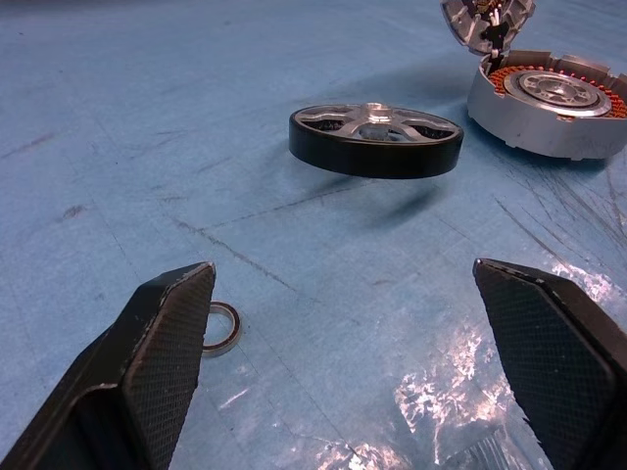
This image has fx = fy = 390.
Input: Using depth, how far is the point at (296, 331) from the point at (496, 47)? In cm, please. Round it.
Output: Close to 23 cm.
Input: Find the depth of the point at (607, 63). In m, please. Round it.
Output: 0.32 m.
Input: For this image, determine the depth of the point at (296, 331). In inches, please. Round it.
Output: Somewhere near 6 in.
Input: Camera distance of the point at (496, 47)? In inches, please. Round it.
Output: Roughly 10 in from the viewpoint.
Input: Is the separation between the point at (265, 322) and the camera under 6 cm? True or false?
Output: False.
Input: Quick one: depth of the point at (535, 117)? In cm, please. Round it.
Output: About 20 cm from the camera.
